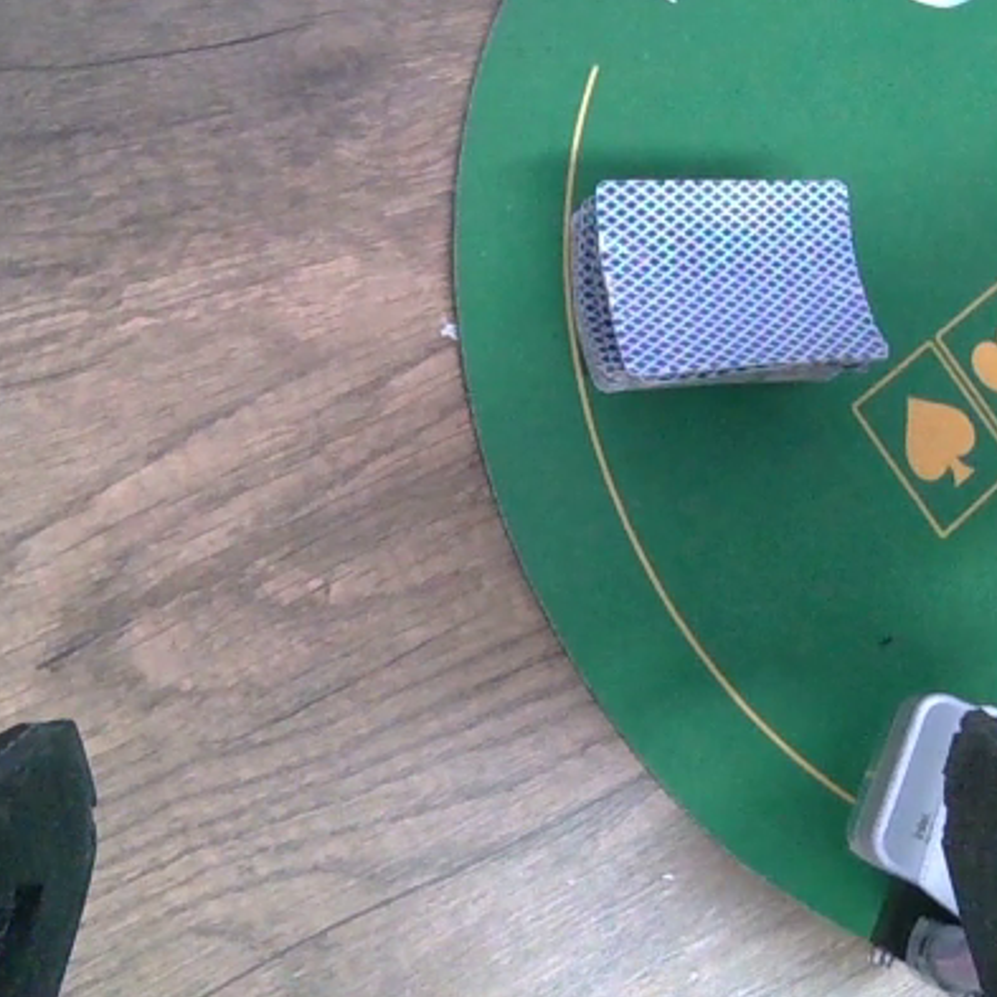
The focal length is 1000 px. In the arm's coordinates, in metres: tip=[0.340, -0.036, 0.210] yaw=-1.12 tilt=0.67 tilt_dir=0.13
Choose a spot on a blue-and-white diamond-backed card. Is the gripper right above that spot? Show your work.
Blue-and-white diamond-backed card: at (701, 280)
Going straight down, the gripper lands at: (350, 670)
Gap right in the picture ~ 0.098 m
Gap up in the picture ~ 0.114 m
Picture right, in the arm's axes = (cos(yaw), sin(yaw)) = (cos(-1.12), sin(-1.12)) = (0.436, -0.900)
Picture up, in the arm's axes = (-sin(yaw), cos(yaw)) = (0.900, 0.436)
Move = gap right * picture right + gap up * picture up = 0.098 * (0.436, -0.900) + 0.114 * (0.900, 0.436) = (0.145, -0.038) m
New position = tip + move = (0.340, -0.036) + (0.145, -0.038) = (0.485, -0.074) m
Length of the move = sqrt(0.145**2 + (-0.038)**2) = 0.150 m
Lined up (within 0.02 m)? 0.150 >= 0.02, so no
